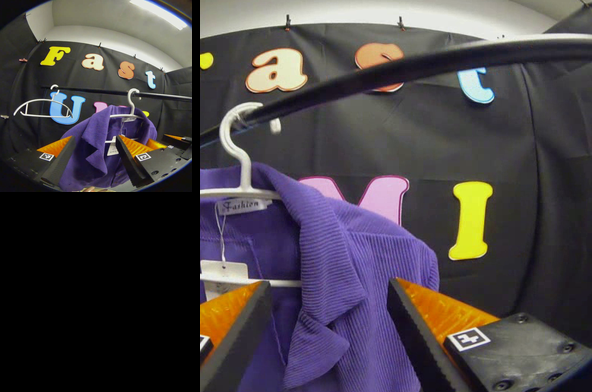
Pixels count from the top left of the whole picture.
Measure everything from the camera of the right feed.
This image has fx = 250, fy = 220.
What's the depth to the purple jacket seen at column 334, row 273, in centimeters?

18.4 centimeters

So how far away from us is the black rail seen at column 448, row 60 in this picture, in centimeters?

11.3 centimeters

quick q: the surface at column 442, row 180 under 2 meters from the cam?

Yes

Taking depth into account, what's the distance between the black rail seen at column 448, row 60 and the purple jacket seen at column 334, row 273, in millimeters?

187 millimeters

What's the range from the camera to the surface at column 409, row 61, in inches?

4.7 inches

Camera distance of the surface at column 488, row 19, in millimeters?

1454 millimeters

